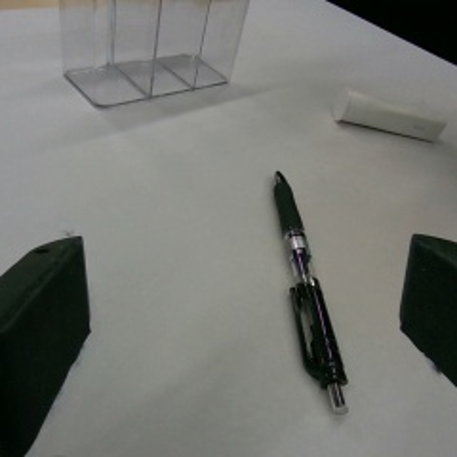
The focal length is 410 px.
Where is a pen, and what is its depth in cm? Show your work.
Pixel: (307, 286)
Edges: (292, 297), (321, 289)
Size in pixels = √((321 − 292)² + (297 − 289)²) = 30 px
Physical size ≈ 1.4 cm
Depth = focal length × physical size / size in pixels = 410 × 1.4 / 30 = 19.1 cm
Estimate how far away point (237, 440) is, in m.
0.152
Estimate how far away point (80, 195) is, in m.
0.226
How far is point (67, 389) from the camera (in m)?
0.153
